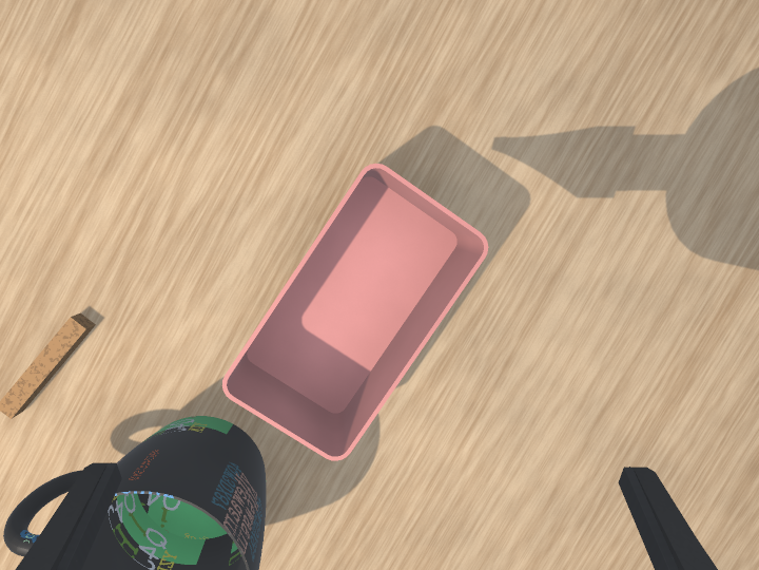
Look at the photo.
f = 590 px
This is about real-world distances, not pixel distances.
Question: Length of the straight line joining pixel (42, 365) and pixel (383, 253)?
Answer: 21.2 cm.

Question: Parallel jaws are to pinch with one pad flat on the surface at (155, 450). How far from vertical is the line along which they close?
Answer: 87 degrees.

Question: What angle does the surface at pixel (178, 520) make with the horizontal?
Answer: 0 degrees.

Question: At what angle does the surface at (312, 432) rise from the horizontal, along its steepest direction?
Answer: 90 degrees.

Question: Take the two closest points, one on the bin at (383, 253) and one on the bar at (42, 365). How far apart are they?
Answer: 9.0 cm.

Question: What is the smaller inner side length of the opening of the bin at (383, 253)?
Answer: 7.2 cm.

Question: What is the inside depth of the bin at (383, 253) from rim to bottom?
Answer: 6.7 cm.

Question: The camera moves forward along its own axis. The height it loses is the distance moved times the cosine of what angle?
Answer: 8 degrees.

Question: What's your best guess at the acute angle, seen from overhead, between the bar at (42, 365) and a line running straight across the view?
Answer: 49 degrees.

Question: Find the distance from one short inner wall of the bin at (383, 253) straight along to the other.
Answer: 13.8 cm.

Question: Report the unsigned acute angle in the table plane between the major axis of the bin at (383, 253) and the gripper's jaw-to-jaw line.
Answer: 56 degrees.

